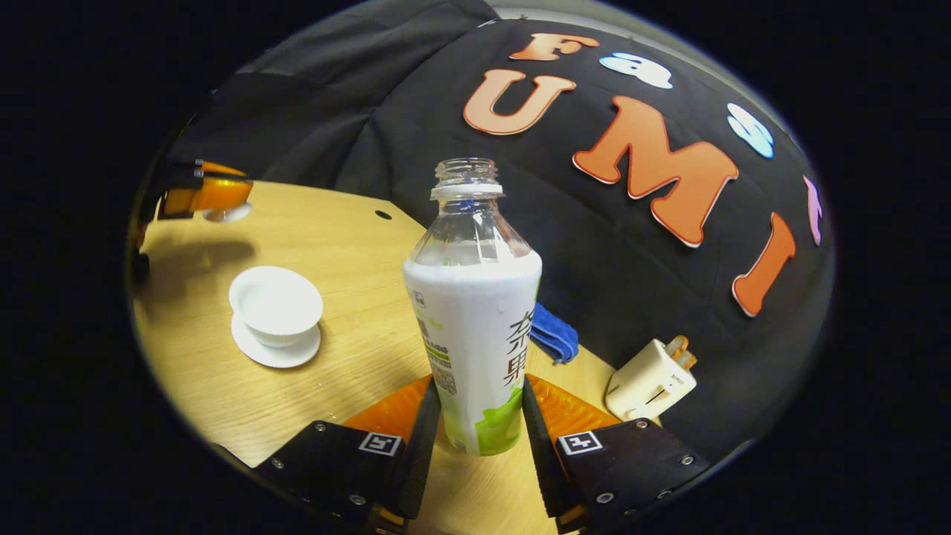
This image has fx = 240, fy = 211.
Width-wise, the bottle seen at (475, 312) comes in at 47 mm.
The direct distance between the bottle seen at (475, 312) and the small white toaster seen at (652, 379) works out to 416 mm.
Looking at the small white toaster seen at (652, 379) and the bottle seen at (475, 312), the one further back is the small white toaster.
